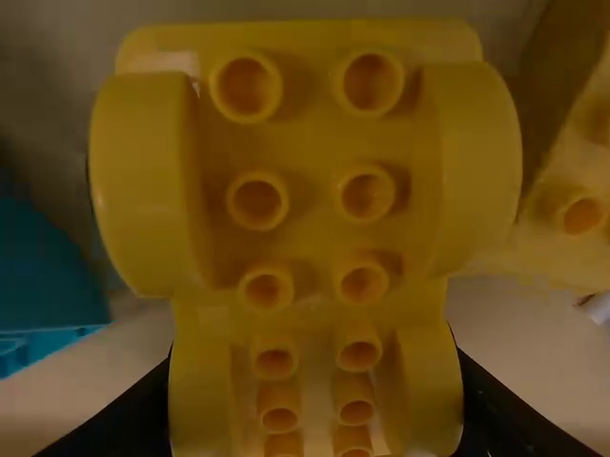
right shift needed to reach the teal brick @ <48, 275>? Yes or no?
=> no
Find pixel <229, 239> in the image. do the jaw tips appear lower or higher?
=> lower
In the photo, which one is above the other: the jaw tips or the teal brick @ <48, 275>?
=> the teal brick @ <48, 275>
